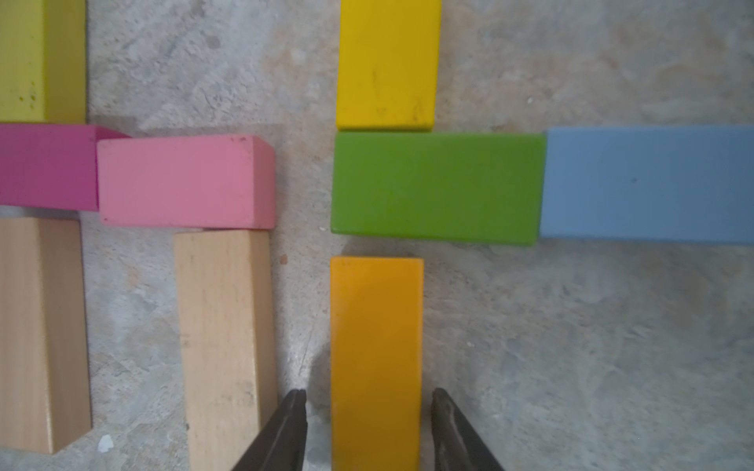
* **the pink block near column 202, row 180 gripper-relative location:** 6 centimeters to the left, 7 centimeters up, 3 centimeters forward.
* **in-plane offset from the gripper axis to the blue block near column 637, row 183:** Aligning the claw with the blue block near column 637, row 183 in the tool frame takes 7 centimeters to the right and 7 centimeters up.
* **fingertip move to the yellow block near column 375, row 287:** 0 centimeters to the right, 4 centimeters up, 1 centimeter forward.
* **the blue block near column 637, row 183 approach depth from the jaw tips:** 1 centimeter.
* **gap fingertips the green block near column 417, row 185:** 7 centimeters.
